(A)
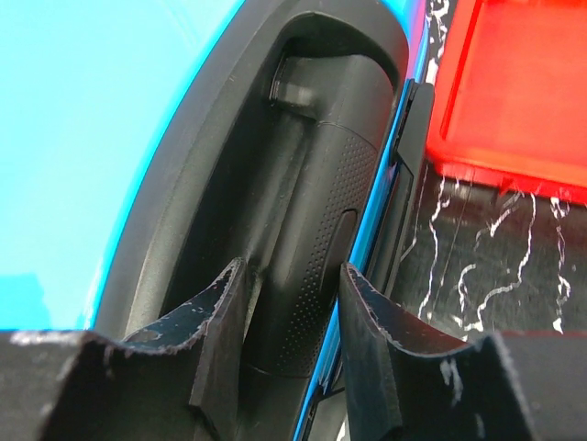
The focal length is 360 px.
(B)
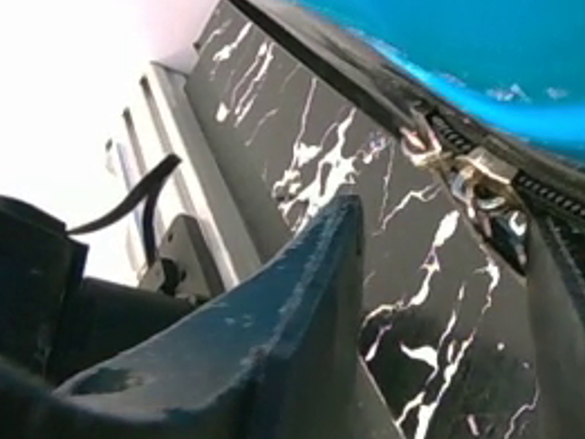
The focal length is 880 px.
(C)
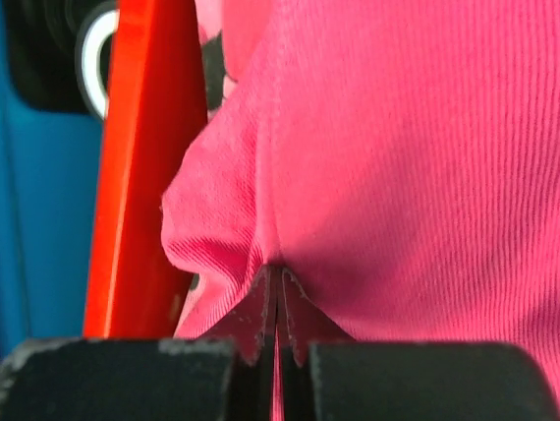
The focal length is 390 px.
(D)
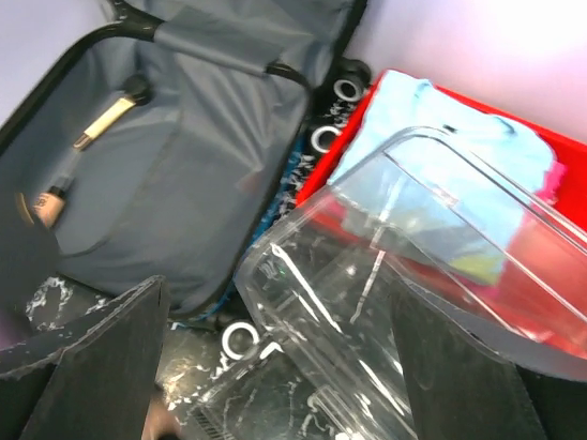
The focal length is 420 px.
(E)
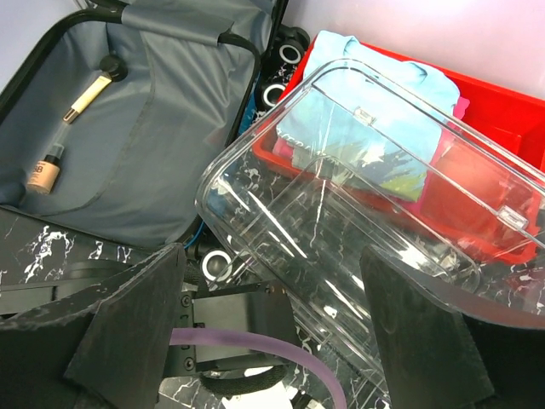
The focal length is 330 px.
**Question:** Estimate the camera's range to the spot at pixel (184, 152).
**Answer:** 63.1 cm

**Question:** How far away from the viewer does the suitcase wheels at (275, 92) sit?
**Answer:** 62.3 cm

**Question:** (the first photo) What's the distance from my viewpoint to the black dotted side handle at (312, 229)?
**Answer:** 13.4 cm

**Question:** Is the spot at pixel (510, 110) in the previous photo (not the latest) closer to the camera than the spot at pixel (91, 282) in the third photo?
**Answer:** no

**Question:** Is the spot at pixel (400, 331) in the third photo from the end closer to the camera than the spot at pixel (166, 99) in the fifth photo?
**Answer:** yes

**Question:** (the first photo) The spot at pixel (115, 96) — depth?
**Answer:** 16.3 cm

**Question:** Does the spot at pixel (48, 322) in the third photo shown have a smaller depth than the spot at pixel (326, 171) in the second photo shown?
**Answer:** yes

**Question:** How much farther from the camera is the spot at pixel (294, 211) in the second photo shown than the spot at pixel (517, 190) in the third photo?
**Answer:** 32.5 cm

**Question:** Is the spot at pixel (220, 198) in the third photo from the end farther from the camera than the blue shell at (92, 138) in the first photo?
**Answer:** no

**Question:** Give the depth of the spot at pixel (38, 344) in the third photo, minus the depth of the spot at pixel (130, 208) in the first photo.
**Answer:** -10.3 cm

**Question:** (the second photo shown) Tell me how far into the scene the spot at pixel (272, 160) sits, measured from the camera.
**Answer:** 47.0 cm

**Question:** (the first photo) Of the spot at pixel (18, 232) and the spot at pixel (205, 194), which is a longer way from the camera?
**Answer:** the spot at pixel (18, 232)

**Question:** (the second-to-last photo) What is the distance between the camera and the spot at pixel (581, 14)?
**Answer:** 50.9 cm

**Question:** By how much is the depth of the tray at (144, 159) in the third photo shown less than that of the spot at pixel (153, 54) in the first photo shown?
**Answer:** 3.2 cm

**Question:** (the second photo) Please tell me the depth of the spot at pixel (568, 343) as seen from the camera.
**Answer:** 9.1 cm

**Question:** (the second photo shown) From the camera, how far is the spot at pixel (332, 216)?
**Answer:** 13.9 cm

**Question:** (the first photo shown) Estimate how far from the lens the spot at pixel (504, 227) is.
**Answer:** 30.9 cm

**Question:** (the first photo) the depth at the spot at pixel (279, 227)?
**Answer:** 14.2 cm

